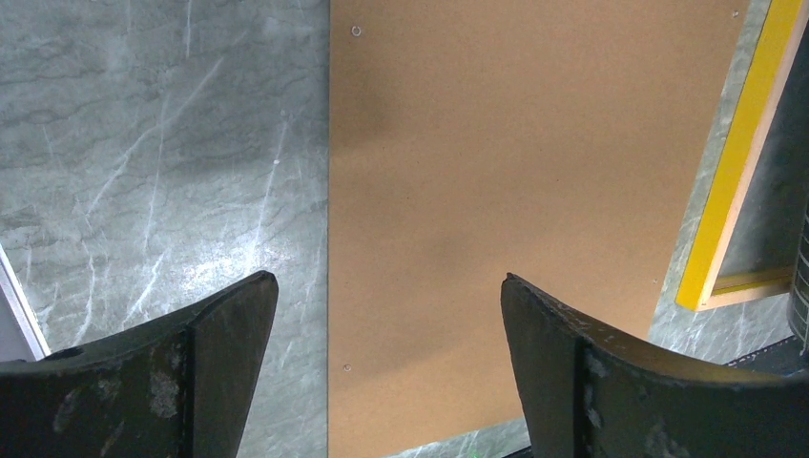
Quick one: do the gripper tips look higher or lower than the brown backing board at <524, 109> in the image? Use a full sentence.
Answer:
In the image, the gripper tips appear lower than the brown backing board at <524, 109>.
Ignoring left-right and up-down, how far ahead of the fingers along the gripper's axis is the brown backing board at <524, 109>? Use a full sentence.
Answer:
The brown backing board at <524, 109> lies ahead of the gripper tips, along the gripper axis, by 14.1 cm.
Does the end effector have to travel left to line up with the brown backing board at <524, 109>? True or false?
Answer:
false
